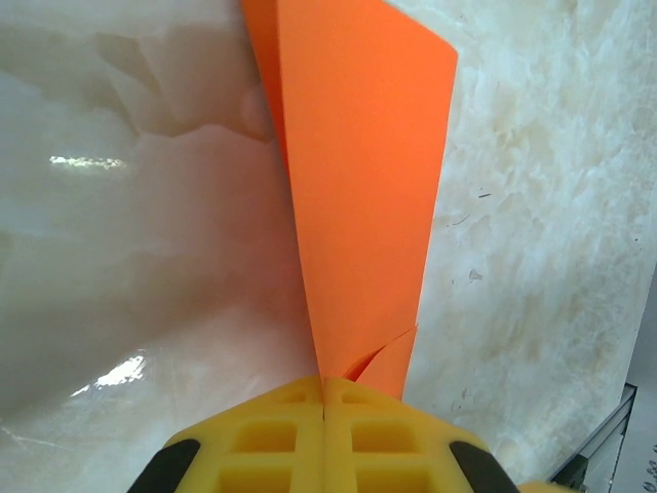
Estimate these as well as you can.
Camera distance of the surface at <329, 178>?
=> 12.8 centimetres.
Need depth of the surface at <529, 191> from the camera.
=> 22.4 centimetres.
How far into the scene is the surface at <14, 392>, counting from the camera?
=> 8.7 centimetres.
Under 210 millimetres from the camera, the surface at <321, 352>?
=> Yes.
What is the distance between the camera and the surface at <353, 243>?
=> 14.1 centimetres.
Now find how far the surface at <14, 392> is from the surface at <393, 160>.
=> 12.7 centimetres.
